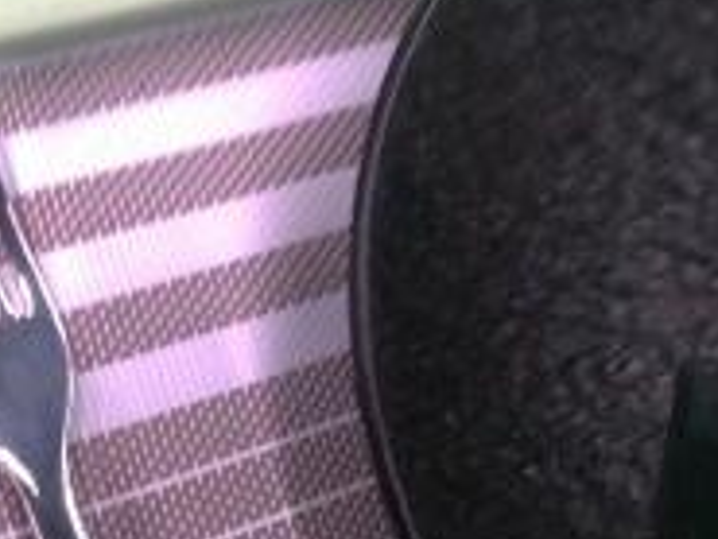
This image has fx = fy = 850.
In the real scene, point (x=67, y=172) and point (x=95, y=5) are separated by 3.2 cm, point to point.
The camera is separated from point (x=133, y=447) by 14.6 cm.
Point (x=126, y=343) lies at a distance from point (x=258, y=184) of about 4.0 cm.
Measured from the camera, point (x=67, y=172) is 15.0 cm away.
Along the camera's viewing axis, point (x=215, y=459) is 15.1 cm out.
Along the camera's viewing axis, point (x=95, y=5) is 15.5 cm out.
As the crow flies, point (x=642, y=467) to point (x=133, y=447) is 9.6 cm.
